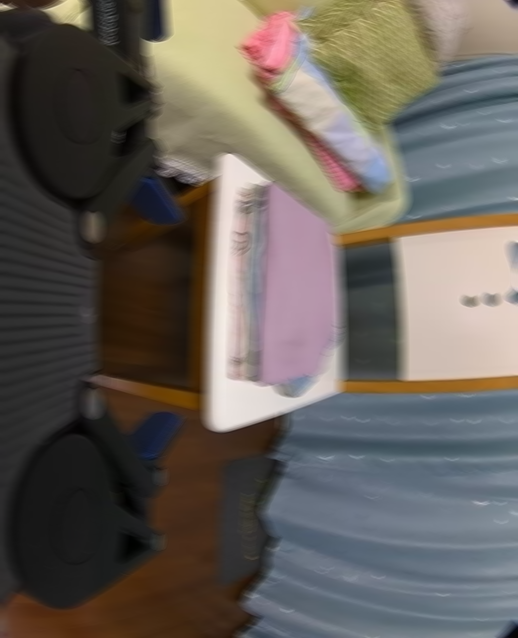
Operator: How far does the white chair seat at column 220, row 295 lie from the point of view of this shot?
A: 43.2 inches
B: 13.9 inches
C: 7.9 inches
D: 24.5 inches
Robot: B
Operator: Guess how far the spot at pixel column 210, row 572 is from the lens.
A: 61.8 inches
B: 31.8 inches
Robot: B
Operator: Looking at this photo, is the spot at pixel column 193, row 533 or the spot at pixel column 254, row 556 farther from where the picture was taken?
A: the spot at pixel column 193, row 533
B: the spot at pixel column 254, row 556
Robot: B
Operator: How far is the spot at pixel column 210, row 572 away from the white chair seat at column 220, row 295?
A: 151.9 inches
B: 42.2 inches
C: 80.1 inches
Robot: B
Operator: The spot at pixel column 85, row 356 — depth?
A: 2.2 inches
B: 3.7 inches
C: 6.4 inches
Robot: A
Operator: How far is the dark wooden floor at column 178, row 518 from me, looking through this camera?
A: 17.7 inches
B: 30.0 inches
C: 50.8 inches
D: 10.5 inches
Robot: B
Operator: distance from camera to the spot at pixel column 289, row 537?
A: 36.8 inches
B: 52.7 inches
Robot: A
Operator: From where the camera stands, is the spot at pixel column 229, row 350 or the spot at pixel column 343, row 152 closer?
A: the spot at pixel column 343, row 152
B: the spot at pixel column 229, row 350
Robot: B
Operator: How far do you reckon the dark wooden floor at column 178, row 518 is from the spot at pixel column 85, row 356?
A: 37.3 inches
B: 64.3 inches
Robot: A
